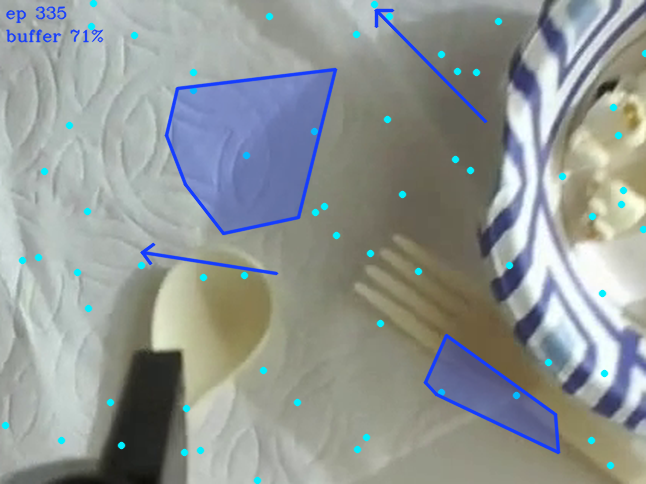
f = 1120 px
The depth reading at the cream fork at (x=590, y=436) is 34 centimeters.
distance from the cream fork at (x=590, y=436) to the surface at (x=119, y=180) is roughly 16 centimeters
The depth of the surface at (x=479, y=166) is 34 centimeters.
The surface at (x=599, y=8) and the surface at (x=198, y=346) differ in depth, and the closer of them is the surface at (x=599, y=8).
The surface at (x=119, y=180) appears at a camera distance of 35 centimeters.
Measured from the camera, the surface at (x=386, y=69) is 33 centimeters away.
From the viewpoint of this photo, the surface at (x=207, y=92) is 34 centimeters away.
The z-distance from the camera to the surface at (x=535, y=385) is 34 centimeters.
